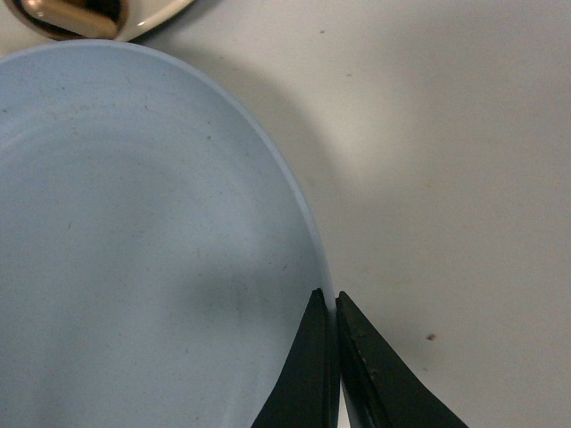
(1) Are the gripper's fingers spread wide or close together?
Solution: The gripper's fingers are close together at their tips.
(2) Which sits closer to the camera, the spot at pixel x=329, y=61 or the spot at pixel x=491, y=232, in this frame?
Solution: spot at pixel x=491, y=232
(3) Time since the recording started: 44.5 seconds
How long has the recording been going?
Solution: The recording has been going for 44.5 seconds.
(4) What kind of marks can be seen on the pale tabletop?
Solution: Small dark specks
(5) does the camera sit more than 6 centimeters from the light blue plate at pixel x=135, y=240
Write 1 for yes and 0 for no.
Solution: 1
(6) Estimate how far the spot at pixel x=130, y=364 lies from the light blue plate at pixel x=135, y=240 in the physical scene. In cm, please. Just the number.
Solution: 4.6
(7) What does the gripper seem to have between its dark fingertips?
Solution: The gripper's fingertips are at the rim of a light blue plate.
